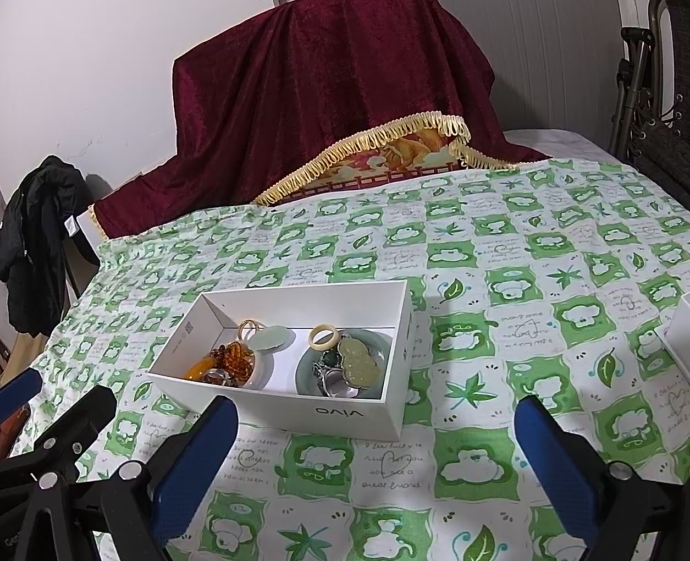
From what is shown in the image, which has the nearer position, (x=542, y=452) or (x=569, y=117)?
(x=542, y=452)

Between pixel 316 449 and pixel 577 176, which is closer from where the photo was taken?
pixel 316 449

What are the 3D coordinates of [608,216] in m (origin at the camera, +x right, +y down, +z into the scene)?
(0.289, -0.078, 0.285)

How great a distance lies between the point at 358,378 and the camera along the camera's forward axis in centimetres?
20.9

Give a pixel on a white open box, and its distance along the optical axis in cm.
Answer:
(324, 413), 17.4 cm

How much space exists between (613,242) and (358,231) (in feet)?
0.90

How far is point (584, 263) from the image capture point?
9.45 inches

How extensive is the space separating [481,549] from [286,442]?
133 mm

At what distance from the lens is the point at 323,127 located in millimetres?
445

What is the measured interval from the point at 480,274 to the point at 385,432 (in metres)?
0.16

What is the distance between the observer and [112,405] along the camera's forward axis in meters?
0.13

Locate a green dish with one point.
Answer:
[307,372]

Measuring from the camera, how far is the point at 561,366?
17.8 centimetres

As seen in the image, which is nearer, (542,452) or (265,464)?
(542,452)

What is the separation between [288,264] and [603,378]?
31.1 centimetres

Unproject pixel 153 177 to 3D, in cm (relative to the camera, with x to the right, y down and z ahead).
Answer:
(-32.9, -18.0, 49.2)

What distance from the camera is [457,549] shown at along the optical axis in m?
0.12

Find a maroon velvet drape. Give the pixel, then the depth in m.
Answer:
[324,83], 0.402 m

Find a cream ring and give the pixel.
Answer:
[324, 337]

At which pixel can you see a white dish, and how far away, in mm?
(263, 375), 247 mm

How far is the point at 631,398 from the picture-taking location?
0.14 meters

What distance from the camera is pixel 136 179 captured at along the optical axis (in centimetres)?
50.2

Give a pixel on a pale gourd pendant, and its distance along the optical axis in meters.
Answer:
(357, 361), 0.219 meters
